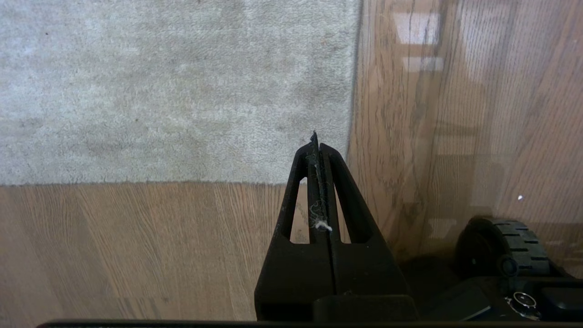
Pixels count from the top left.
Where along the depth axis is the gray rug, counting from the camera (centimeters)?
44
